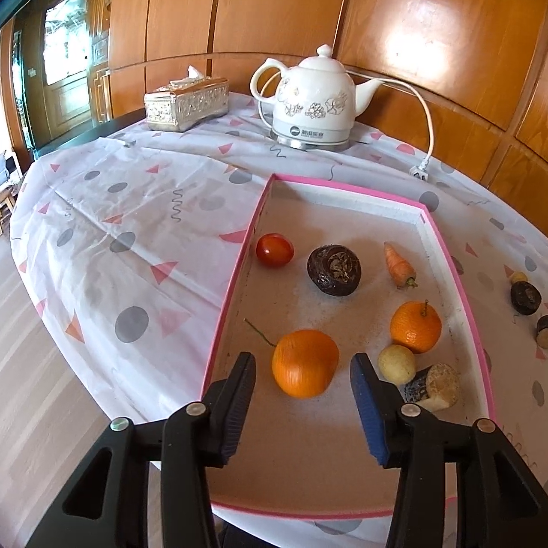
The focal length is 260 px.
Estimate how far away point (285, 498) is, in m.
0.117
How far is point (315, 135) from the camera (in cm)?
39.1
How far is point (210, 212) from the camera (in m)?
0.268
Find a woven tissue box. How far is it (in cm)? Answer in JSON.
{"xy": [181, 104], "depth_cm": 38.6}
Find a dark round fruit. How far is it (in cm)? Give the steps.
Position in the image: (333, 266)
Edge pixels: (307, 270), (360, 270)
Size in pixels = 360 - 307 = 53 px
Actual size ≈ 4.3 cm
Distance from the camera = focal length × actual size / size in pixels = 260 × 4.3 / 53 = 21.1 cm
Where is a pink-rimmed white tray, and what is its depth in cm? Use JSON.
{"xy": [302, 462], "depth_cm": 13.3}
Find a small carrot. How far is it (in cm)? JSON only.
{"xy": [402, 272], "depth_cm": 21.9}
